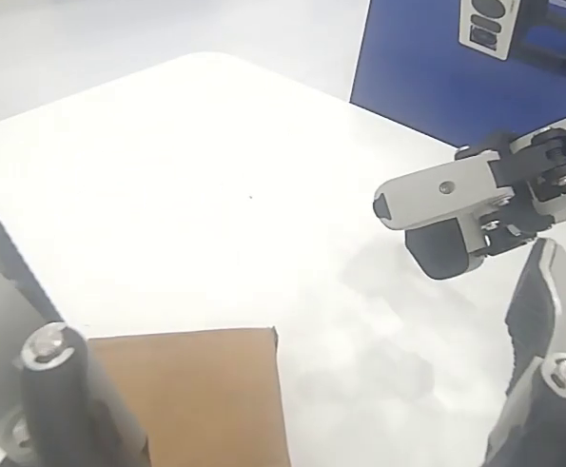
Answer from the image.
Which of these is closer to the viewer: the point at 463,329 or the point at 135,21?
the point at 463,329
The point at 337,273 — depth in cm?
approximately 35.2 cm
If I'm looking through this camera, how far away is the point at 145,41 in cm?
approximately 233.9 cm
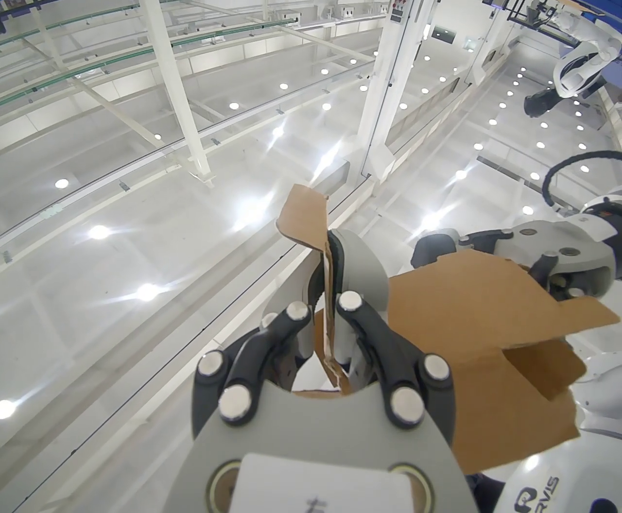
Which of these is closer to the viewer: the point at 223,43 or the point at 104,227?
the point at 104,227
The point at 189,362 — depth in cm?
approximately 350.4 cm
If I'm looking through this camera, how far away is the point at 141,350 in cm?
approximately 359.7 cm
